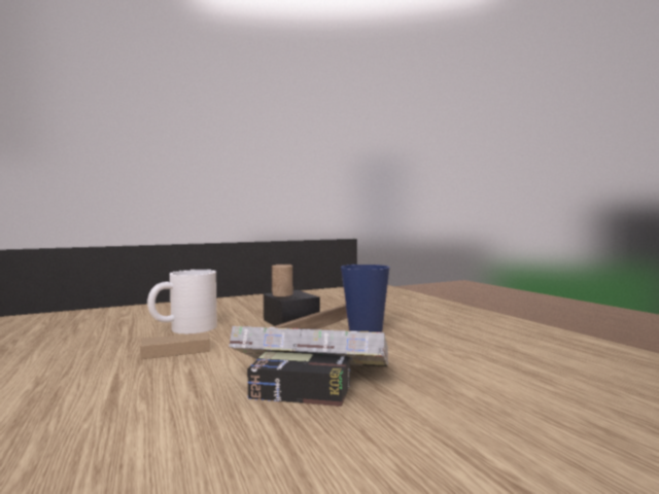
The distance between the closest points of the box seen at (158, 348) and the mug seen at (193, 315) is 68 mm.
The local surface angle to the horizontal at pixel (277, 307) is 90 degrees.
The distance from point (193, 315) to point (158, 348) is 113 mm.
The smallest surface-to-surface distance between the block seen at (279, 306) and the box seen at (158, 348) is 117 mm.
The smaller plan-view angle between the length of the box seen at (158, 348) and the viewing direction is 70 degrees.
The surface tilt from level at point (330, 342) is 63 degrees.
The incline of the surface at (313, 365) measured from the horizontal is 0 degrees.
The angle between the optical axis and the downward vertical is 86 degrees.
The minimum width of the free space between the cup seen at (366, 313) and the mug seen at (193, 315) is 206 mm.
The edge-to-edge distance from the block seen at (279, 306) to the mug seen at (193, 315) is 78 mm.
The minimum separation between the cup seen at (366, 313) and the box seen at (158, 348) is 205 mm.
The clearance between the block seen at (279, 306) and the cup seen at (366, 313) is 50 mm.
